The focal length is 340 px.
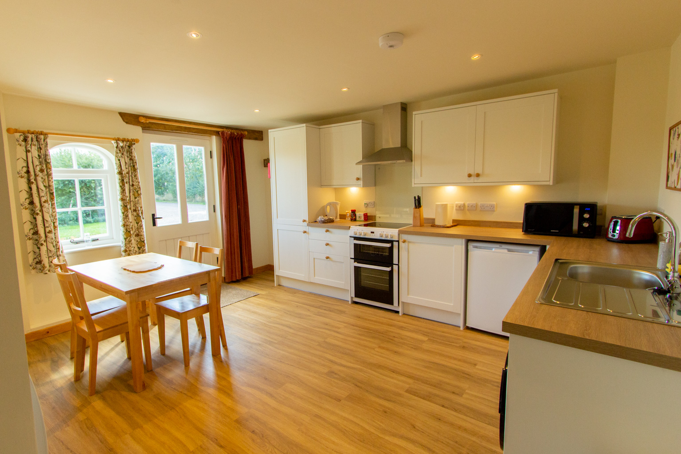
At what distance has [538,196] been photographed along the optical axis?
3.23m

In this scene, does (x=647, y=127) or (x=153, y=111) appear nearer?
(x=647, y=127)

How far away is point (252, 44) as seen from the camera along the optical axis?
7.23ft

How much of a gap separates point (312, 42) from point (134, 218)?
3045mm

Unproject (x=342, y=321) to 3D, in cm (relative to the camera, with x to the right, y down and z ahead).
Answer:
(2, 97, 354)

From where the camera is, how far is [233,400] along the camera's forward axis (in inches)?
90.0

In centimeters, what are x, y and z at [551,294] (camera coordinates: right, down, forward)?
(93, 30, 152)

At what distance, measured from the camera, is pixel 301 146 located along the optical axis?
429 cm

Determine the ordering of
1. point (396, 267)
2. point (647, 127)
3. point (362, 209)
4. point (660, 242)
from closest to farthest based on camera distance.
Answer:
point (660, 242)
point (647, 127)
point (396, 267)
point (362, 209)

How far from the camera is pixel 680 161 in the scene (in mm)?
1984

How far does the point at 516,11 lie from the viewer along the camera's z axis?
1.88m

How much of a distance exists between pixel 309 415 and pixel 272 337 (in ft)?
3.87

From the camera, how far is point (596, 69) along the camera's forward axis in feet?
9.46

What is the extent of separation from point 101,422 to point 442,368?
2293 mm

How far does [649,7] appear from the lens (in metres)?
1.87

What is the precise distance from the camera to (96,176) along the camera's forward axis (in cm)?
380

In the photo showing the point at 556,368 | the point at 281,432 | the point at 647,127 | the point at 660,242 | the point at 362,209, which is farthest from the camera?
the point at 362,209

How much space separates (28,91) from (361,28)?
3.13 meters

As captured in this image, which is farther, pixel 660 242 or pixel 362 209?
pixel 362 209

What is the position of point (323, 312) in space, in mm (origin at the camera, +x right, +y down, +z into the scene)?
(-190, 948, 3809)

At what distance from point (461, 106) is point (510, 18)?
134cm

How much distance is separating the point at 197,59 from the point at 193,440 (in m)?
2.45

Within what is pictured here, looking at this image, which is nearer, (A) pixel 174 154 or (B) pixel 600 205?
(B) pixel 600 205
